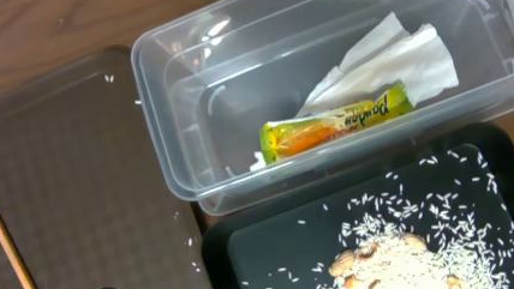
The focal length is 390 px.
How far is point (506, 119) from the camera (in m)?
0.35
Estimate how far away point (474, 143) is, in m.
0.34
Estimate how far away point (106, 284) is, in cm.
37.1
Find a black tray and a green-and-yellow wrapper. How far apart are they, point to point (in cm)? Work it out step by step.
Black tray: at (260, 242), depth ≈ 35.6 cm
Green-and-yellow wrapper: at (292, 136), depth ≈ 32.9 cm
Difference in the image plane ≈ 9.9 cm
Depth difference = 35.6 - 32.9 = 2.7 cm
Total distance = √(difference in the image plane² + depth difference²) = √(9.9² + 2.7²) = 10.3 cm
